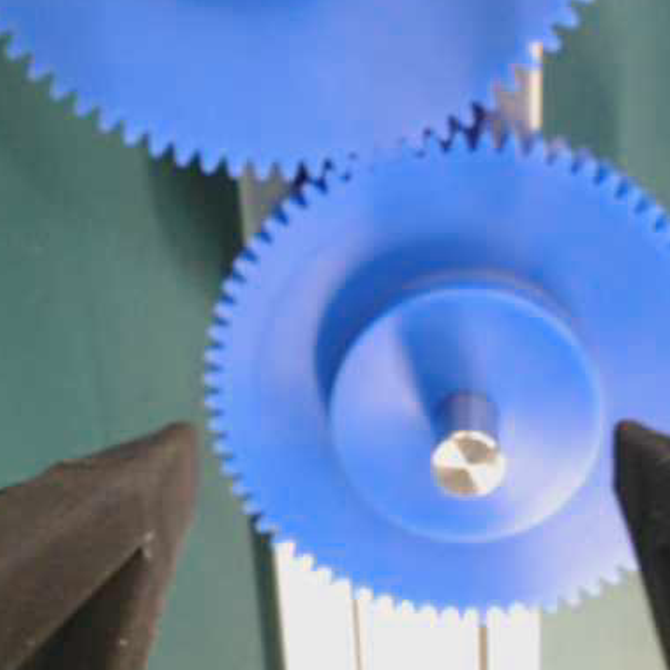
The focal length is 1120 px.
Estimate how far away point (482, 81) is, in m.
0.194
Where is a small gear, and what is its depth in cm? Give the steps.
Pixel: (441, 332)
Edges: (330, 567), (606, 166)
Apparent size = √((606 - 330)² + (567 - 166)²) = 487 px
Actual size ≈ 9.6 cm
Depth = focal length × actual size / apparent size = 1120 × 9.6 / 487 = 22.1 cm
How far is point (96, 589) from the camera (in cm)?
13.6
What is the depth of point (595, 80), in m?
0.242
